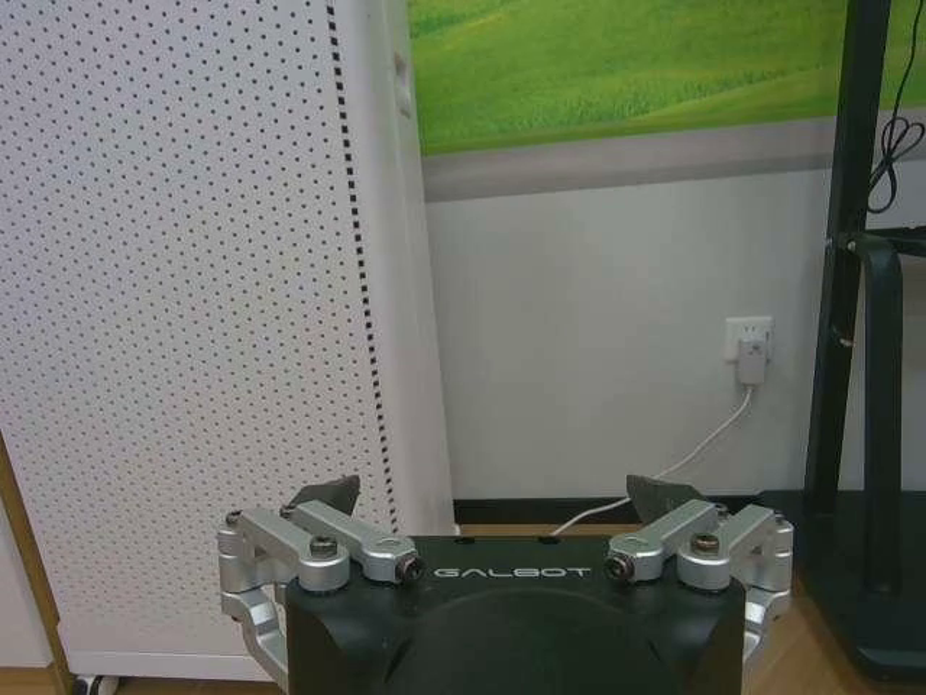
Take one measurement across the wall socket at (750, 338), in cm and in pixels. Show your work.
True size ≈ 8.2 cm
Endpoints: (725, 338), (771, 338)
Size in pixels = 771 − 725 = 46 px
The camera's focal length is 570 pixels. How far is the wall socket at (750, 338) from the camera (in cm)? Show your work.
Depth = focal length × true size / size in pixels = 570 × 8.2 / 46 = 101.6 cm
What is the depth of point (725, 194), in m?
1.010
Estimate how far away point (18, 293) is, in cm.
67.8
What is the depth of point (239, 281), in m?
0.641
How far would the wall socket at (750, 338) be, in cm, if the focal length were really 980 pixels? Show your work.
Depth = focal length × true size / size in pixels = 980 × 8.2 / 46 = 174.7 cm
